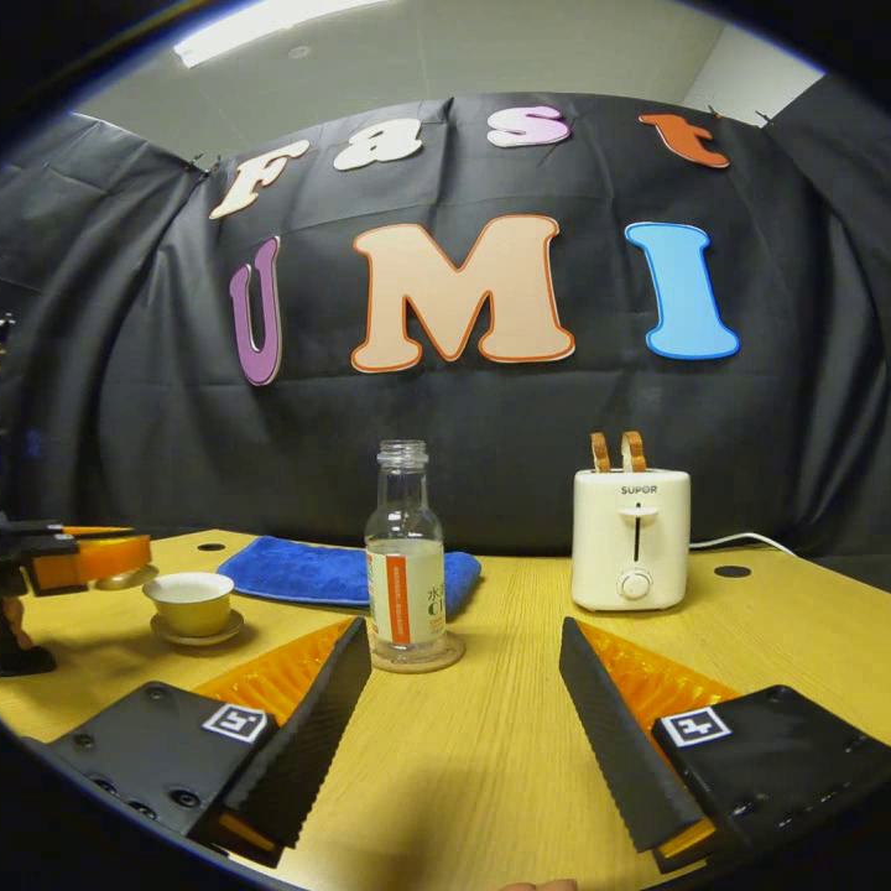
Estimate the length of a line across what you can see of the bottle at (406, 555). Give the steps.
True span ≈ 6.0 cm
Edges: (368, 560), (443, 551)
Span in pixels = sqrt((443 - 368)^2 + (560 - 551)^2) = 76 px
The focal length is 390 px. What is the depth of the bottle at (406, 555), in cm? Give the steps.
Depth = focal length * true span / span in pixels = 390 * 6.0 / 76 = 30.8 cm
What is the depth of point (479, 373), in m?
0.629
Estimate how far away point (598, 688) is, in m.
0.096
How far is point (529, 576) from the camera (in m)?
0.564
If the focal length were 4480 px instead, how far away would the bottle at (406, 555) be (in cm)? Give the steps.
Depth = focal length * true span / span in pixels = 4480 * 6.0 / 76 = 353.7 cm
